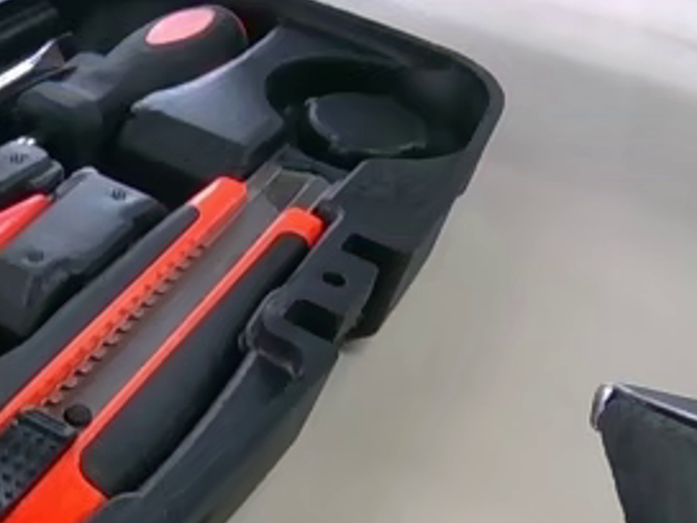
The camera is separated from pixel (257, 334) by 193 mm.
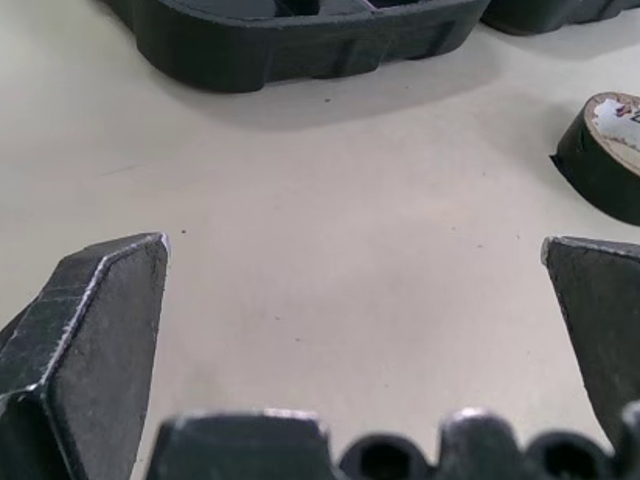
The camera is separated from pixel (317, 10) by 209 mm.
